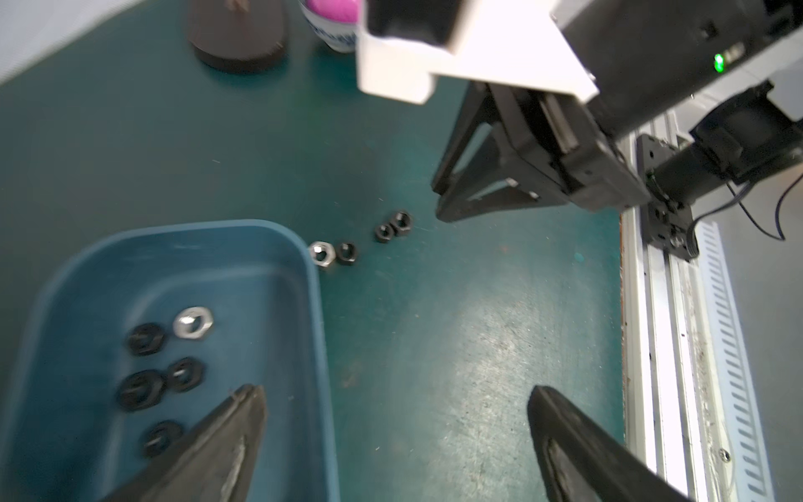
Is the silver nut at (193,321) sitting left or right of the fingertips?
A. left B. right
A
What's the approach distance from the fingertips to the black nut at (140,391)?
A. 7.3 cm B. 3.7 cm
A
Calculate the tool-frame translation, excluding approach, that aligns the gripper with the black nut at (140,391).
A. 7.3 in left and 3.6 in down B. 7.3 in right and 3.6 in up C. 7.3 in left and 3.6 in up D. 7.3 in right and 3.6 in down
A
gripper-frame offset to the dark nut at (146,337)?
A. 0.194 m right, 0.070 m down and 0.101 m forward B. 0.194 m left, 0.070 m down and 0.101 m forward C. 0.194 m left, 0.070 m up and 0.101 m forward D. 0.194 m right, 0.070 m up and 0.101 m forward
B
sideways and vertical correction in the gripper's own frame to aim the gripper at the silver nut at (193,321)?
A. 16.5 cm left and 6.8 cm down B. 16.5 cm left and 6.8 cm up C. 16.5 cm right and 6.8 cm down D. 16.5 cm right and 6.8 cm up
A
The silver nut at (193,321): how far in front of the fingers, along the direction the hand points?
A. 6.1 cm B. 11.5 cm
B
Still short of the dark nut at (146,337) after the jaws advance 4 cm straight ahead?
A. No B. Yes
B
